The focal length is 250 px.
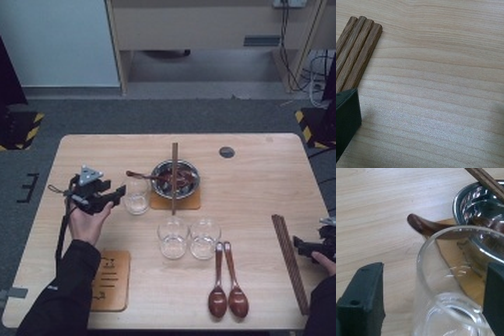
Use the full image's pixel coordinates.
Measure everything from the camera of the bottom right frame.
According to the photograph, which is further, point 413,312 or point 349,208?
point 349,208

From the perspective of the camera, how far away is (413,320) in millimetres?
197

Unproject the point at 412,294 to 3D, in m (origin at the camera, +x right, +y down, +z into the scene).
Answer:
(-0.007, 0.038, 0.224)

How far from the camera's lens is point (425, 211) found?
12.21 inches

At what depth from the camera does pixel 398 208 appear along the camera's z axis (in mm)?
307

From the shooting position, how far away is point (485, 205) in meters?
0.265

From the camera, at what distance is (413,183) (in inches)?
13.82

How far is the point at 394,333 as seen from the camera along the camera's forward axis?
0.195 metres

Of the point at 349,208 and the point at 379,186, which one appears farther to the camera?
the point at 379,186

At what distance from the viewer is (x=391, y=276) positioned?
9.20 inches

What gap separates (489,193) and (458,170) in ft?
0.444

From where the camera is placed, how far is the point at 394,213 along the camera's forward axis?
0.985 ft

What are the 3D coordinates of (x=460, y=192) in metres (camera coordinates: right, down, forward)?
(0.040, -0.059, 0.256)

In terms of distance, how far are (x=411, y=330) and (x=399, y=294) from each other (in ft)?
0.121

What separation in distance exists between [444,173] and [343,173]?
0.147 meters
